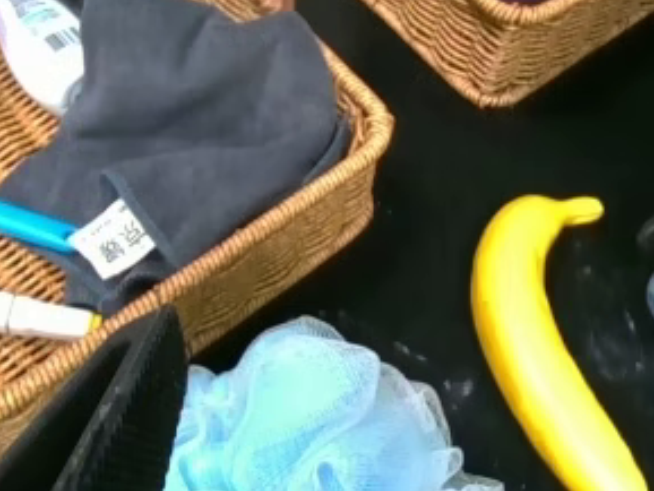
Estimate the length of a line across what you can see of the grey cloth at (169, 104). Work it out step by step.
True span ≈ 16.0 cm
Edges: (22, 205), (299, 17)
Span in the image = √((299 - 22)² + (205 - 17)²) = 335 px
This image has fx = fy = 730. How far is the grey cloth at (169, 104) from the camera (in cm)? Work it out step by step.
Depth = focal length × true span / span in the image = 730 × 16.0 / 335 = 34.9 cm
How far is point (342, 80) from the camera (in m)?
0.342
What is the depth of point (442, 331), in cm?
37.1
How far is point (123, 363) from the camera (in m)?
0.106
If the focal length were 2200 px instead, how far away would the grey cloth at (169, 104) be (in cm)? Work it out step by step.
Depth = focal length × true span / span in the image = 2200 × 16.0 / 335 = 105.1 cm
